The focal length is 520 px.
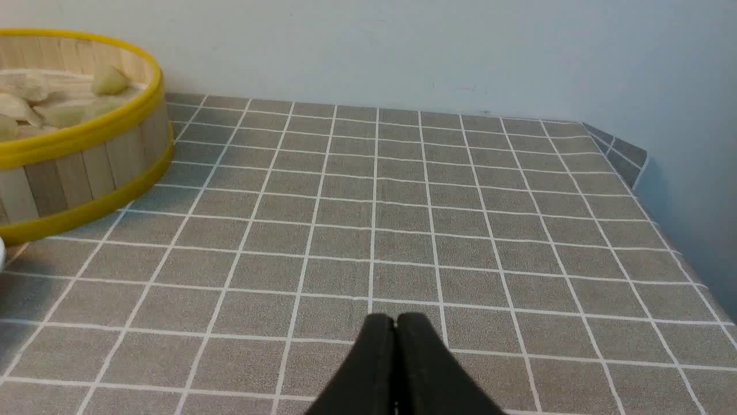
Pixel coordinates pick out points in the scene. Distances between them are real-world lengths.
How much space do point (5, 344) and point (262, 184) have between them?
0.708 ft

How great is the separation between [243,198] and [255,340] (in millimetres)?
155

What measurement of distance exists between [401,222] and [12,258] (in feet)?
0.896

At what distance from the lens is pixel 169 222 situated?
0.396m

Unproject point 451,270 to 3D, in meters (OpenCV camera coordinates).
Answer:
(0.052, 0.039, 0.379)

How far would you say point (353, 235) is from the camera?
0.403 metres

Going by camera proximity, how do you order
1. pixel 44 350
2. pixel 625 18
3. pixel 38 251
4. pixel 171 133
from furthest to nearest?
1. pixel 625 18
2. pixel 171 133
3. pixel 38 251
4. pixel 44 350

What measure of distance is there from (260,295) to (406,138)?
0.893ft

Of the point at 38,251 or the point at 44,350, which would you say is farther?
the point at 38,251

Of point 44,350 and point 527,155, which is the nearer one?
point 44,350

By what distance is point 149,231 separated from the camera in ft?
1.259

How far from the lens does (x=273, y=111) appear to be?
1.881 feet

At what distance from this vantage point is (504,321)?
0.341 metres

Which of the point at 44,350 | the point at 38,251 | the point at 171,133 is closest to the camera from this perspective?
the point at 44,350

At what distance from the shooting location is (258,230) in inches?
15.62

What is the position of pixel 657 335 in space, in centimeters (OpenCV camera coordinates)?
(18.2, 7.8, 34.5)

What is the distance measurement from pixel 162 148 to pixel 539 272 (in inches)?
12.73

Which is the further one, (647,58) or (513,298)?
(647,58)

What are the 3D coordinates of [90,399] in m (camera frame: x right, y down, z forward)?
(-0.149, 0.094, 0.270)

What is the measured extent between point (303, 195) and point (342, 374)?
1.192ft

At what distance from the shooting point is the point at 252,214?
0.415 meters

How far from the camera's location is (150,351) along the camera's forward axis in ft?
0.974

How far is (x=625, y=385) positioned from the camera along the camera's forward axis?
0.307 meters
